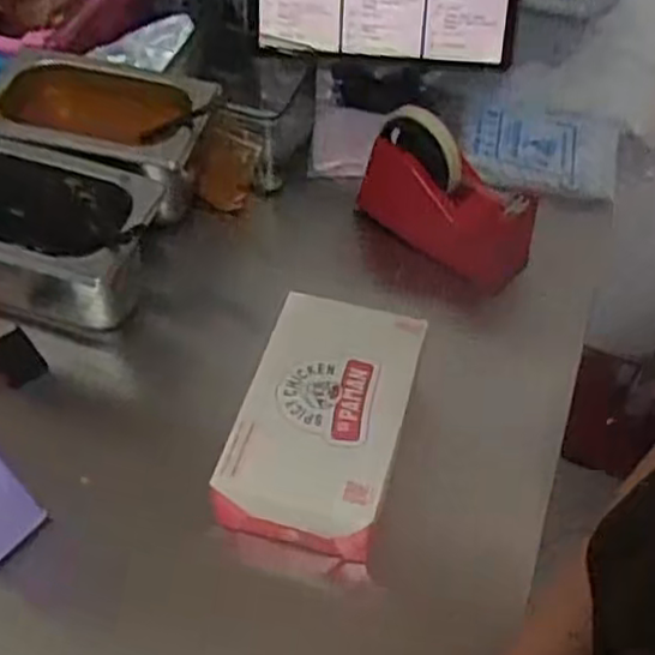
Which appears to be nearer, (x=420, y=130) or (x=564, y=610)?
(x=564, y=610)

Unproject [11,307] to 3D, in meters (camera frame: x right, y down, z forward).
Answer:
(-0.245, -0.011, 0.673)

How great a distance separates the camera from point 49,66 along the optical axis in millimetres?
730

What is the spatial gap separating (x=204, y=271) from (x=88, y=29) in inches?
10.74

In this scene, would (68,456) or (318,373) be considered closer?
(318,373)

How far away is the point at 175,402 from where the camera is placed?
0.772 metres

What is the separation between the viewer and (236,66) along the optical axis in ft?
2.771

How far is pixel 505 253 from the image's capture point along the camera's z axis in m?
0.722

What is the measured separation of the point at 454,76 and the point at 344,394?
420 millimetres

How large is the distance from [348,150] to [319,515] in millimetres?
455

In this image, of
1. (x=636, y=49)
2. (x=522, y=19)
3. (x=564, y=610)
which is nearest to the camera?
(x=564, y=610)

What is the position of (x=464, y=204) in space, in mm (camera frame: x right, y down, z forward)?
(113, -97, 684)

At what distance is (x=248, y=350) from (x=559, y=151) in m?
0.376

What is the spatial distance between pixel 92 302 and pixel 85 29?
14.50 inches

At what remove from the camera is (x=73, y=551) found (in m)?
0.754

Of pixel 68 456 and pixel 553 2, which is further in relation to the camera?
pixel 553 2

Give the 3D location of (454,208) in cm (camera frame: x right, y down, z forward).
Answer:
(10.5, -9.5, 69.2)

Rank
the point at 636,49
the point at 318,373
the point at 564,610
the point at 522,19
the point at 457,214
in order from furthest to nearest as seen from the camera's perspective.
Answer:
the point at 636,49
the point at 522,19
the point at 457,214
the point at 318,373
the point at 564,610

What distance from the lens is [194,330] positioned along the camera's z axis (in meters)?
0.799

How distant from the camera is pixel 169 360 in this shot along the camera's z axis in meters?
0.780

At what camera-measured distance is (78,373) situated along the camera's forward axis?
0.724 m

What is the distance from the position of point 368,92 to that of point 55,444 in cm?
45.8

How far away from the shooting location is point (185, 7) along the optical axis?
0.851 meters
